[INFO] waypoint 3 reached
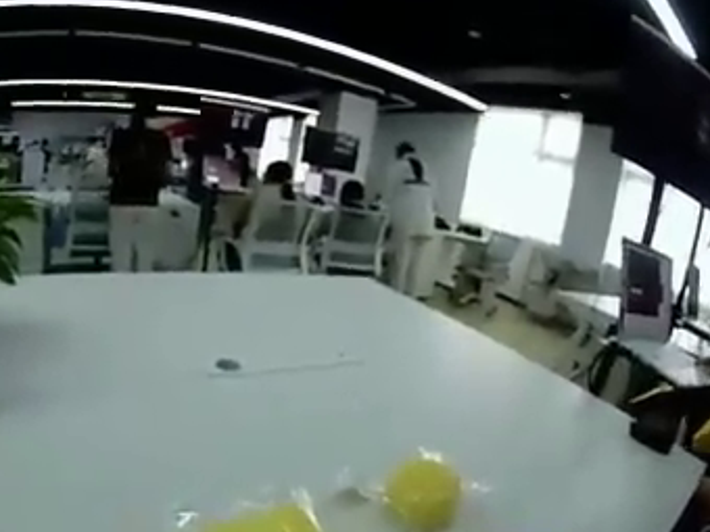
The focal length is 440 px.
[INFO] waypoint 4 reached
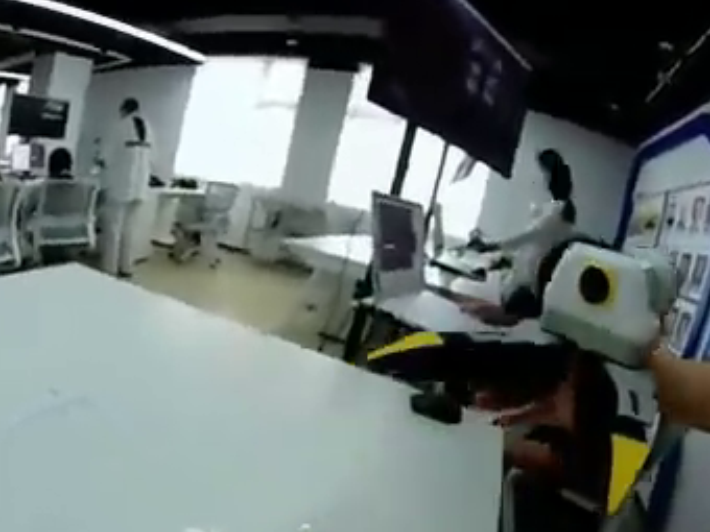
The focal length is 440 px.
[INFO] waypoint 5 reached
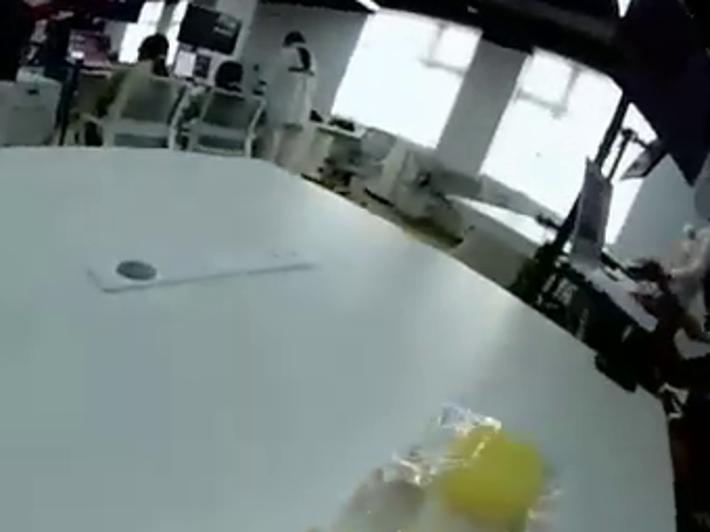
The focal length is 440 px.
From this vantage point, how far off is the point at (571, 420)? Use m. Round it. ~0.5 meters
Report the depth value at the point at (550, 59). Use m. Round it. ~4.4 meters
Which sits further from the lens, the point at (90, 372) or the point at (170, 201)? the point at (170, 201)
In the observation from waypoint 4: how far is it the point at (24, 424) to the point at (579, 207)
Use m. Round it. ~4.9 meters
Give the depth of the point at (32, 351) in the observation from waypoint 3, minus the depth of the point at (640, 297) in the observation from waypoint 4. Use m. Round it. 0.3 meters
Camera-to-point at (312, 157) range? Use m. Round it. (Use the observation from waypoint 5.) ~4.7 meters
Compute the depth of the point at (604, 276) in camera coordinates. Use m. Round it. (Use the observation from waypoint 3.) ~4.3 meters
